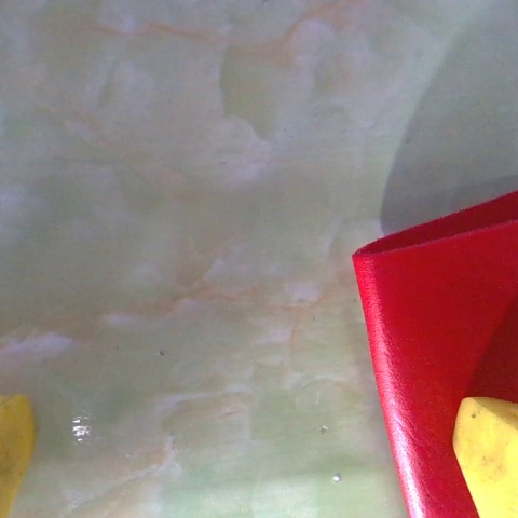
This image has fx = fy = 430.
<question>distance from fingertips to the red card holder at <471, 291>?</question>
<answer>Roughly 5.3 cm</answer>
